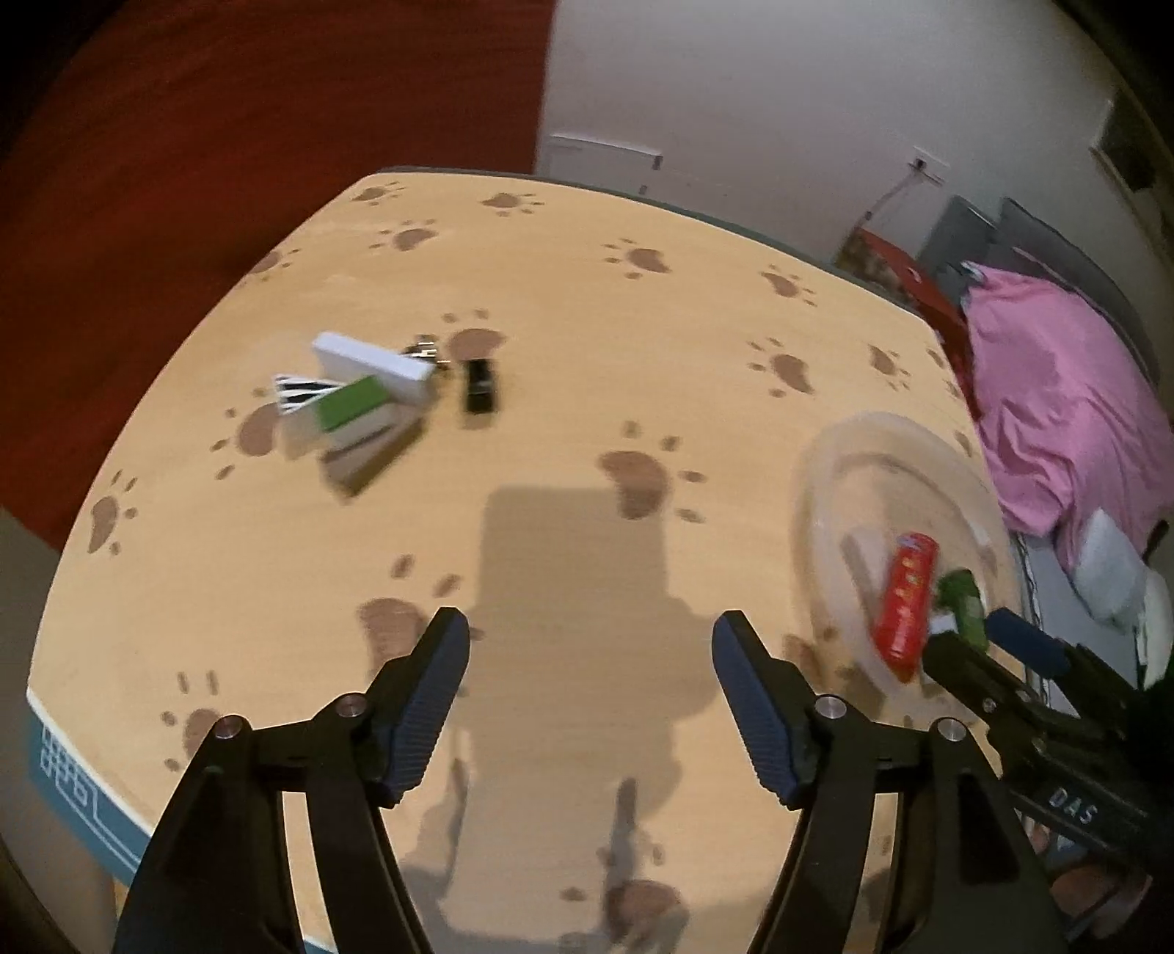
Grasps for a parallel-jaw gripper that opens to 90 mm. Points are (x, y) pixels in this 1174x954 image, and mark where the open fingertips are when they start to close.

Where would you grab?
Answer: [[467, 354], [491, 441]]

